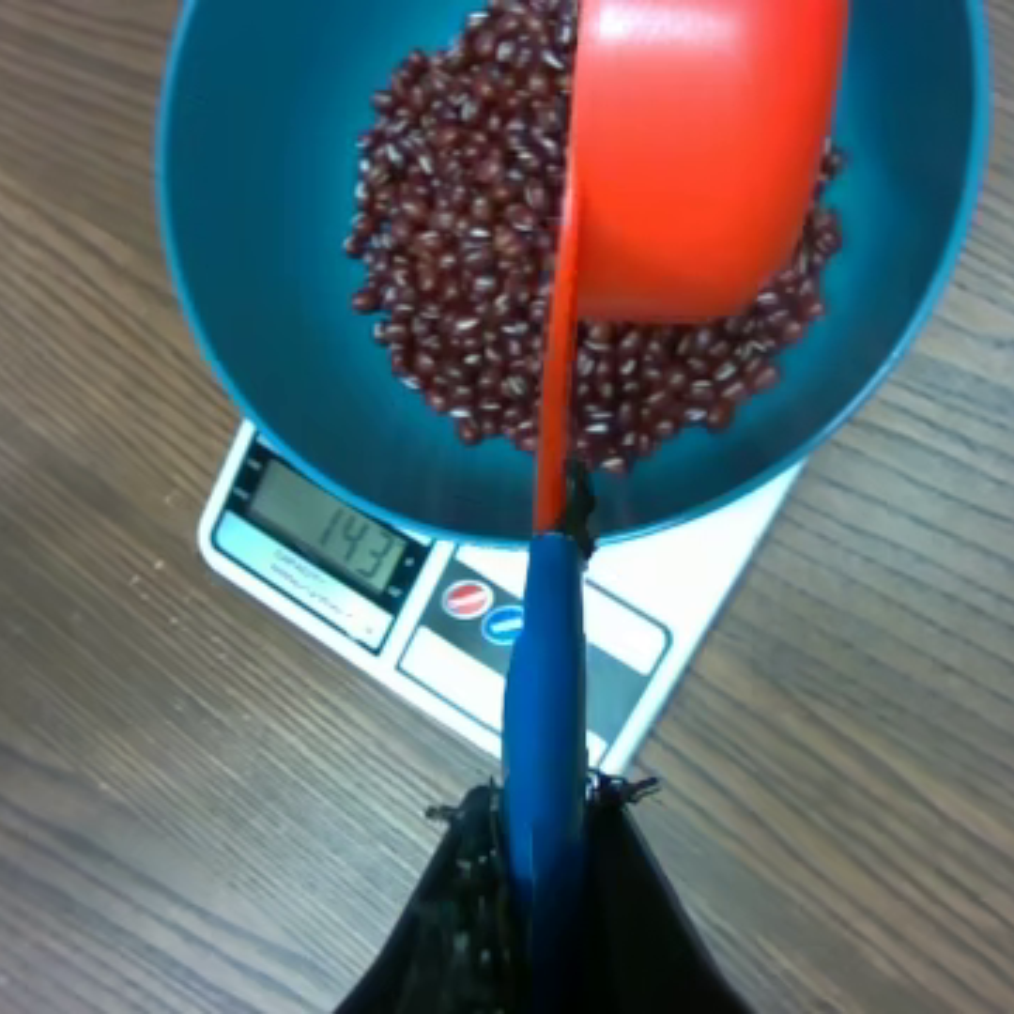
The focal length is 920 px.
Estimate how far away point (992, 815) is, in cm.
25.3
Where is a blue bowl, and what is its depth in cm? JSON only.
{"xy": [280, 66], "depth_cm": 21.6}
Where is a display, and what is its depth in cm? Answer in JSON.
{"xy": [347, 539], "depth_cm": 27.7}
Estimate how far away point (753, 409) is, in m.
0.219
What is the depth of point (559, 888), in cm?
7.0
